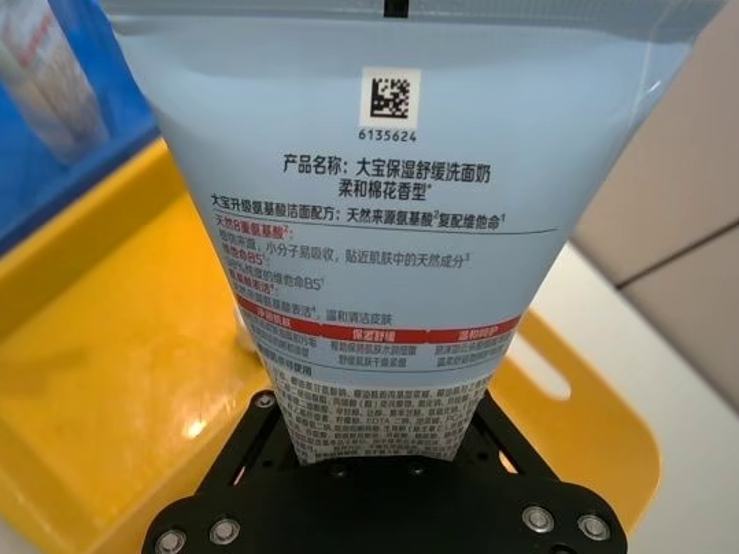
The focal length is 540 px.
> Can you tell how far the surface at (608, 387) is from the camera?
A) 17 cm
B) 51 cm
C) 30 cm
C
> In this picture, how far from the camera is the surface at (553, 447)?
A) 84 cm
B) 38 cm
B
> How far from the camera would you say the surface at (318, 296) is?
A) 16 cm
B) 9 cm
C) 5 cm
D) 3 cm
B
